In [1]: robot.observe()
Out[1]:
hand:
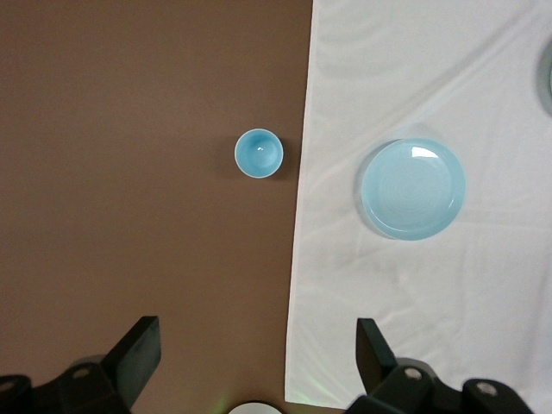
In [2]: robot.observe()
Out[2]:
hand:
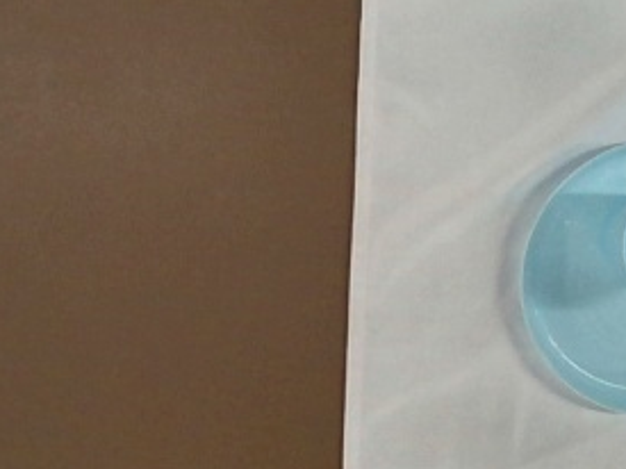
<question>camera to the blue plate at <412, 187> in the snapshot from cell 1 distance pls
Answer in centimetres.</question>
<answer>60.7 cm.</answer>
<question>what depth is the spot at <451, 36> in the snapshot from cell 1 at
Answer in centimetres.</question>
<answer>56.5 cm.</answer>
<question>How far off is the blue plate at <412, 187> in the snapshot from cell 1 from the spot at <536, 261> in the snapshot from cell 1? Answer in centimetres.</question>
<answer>28.0 cm.</answer>
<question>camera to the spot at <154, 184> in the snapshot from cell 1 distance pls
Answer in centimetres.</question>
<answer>62.6 cm.</answer>
